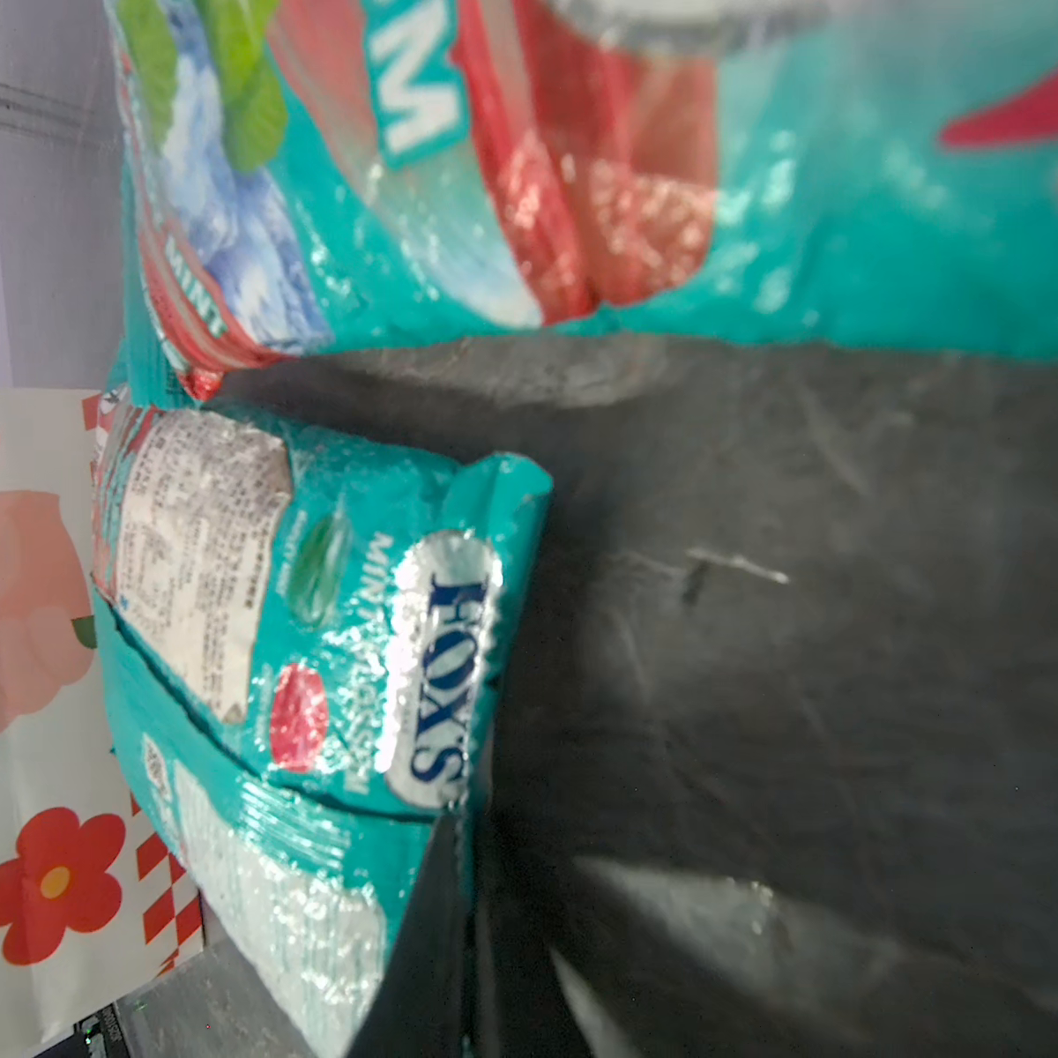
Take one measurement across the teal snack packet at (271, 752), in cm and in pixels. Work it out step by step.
True size ≈ 9.2 cm
Endpoints: (238, 944), (328, 431)
Size in the image = √((328 - 238)² + (944 - 431)²) = 521 px
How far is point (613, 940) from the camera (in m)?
0.082
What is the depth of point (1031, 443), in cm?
4.7
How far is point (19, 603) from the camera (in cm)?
20.4
